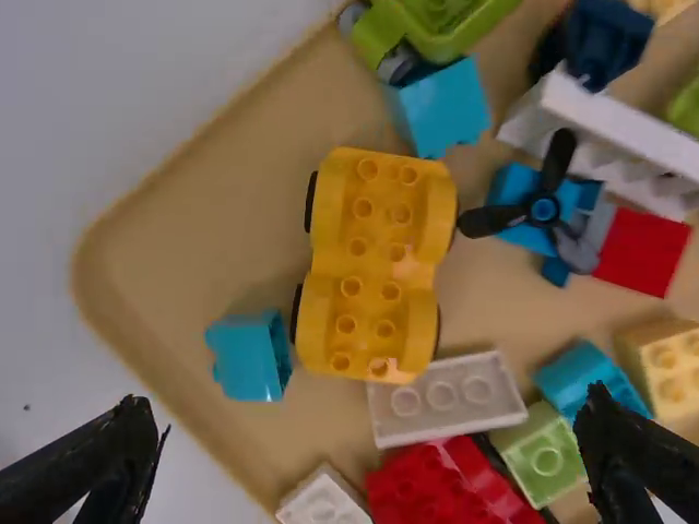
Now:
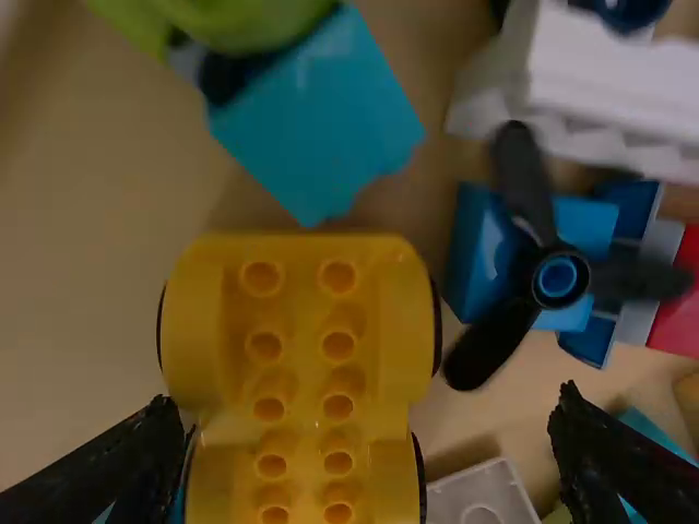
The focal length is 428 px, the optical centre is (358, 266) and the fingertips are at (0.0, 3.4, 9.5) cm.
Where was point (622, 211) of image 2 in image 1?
[583, 197]
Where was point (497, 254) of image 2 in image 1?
[514, 197]
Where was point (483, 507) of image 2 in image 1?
[479, 378]
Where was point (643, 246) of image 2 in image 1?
[592, 215]
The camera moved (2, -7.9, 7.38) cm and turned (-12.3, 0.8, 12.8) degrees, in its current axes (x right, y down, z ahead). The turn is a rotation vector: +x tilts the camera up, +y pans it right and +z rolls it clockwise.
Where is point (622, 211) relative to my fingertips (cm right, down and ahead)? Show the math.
Match in image 1: (583, 197)
Lens distortion: small
Corrected for the turn = (583, 197) rotated by (12.3, -0.8, -12.8) degrees = (559, 47)
Parallax in y = 47 - 211 = -164 px
Pixels from centre = 47 - 266 = -219 px
Depth = (focal length × move down - pixels from centre × move ahead) / parallax = (428 × (-7.9) - (-219) × 7.38) / (-164) = (-3381.2 - (-1616.22)) / (-164) = -1764.98 / (-164) = 10.8 cm
Right of the camera = (x - centre x) × depth / focal length = (622 - 358) × 10.8 / 428 = 6.7 cm
Down from the camera = (y - centre y) × depth / focal length = (211 - 266) × 10.8 / 428 = -1.4 cm
Offset = (right, down, depth) - fingertips = (6.7, -1.4, 10.8) - (0.0, 3.4, 9.5) = (6.7, -4.8, 1.3) cm
Between the fingers? no
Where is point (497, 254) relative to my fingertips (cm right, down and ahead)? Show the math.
Match in image 1: (514, 197)
Lens distortion: small
Corrected for the turn = (514, 197) rotated by (12.3, -0.8, -12.8) degrees = (487, 64)
Parallax in y = 64 - 254 = -190 px
Pixels from centre = 64 - 266 = -202 px
Depth = (focal length × move down - pixels from centre × move ahead) / parallax = (428 × (-7.9) - (-202) × 7.38) / (-190) = (-3381.2 - (-1490.76)) / (-190) = -1890.44 / (-190) = 9.9 cm
Right of the camera = (x - centre x) × depth / focal length = (497 - 358) × 9.9 / 428 = 3.2 cm
Down from the camera = (y - centre y) × depth / focal length = (254 - 266) × 9.9 / 428 = -0.3 cm
Offset = (right, down, depth) - fingertips = (3.2, -0.3, 9.9) - (0.0, 3.4, 9.5) = (3.2, -3.7, 0.4) cm
Between the fingers? no
